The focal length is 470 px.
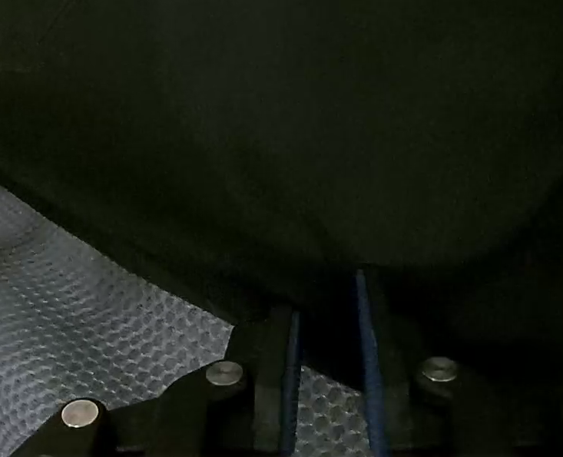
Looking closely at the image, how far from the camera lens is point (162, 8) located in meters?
0.169

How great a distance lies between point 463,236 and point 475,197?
0.011m

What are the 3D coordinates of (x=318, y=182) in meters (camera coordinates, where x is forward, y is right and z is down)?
(0.140, 0.011, -0.014)

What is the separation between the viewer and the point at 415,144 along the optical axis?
0.128m

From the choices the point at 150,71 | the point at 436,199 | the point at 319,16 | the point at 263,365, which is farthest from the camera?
the point at 150,71

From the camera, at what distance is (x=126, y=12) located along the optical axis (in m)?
0.175

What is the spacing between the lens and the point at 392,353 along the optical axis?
8.9cm

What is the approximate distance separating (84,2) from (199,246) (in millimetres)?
127

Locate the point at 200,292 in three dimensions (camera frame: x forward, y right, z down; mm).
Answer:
(151, -26, 21)

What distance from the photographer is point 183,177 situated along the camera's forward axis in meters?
0.159

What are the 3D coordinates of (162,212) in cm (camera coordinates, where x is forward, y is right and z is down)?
(16.1, -4.1, -0.5)

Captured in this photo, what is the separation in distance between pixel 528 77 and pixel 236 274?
0.344 ft

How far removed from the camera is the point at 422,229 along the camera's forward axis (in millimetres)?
125

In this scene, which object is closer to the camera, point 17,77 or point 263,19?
point 263,19

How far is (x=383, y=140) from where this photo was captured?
132mm

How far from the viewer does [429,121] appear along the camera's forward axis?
12.6 cm

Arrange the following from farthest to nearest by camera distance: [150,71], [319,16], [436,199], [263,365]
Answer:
[150,71] → [319,16] → [436,199] → [263,365]

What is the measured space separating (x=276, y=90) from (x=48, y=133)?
0.105 m

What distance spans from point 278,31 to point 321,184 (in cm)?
5.6

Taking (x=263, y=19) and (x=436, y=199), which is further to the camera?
(x=263, y=19)

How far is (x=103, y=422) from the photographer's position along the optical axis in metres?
0.071

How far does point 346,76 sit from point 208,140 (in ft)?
0.164

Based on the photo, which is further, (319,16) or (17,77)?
(17,77)
